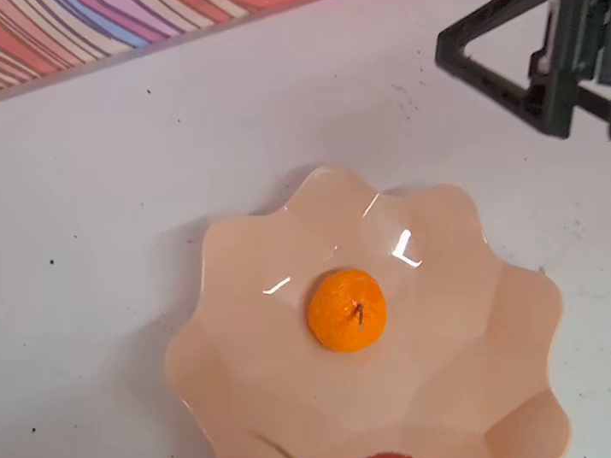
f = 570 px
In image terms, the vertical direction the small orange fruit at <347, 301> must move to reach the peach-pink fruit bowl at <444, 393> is down.
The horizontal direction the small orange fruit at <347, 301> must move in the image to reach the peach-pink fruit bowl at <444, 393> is right.
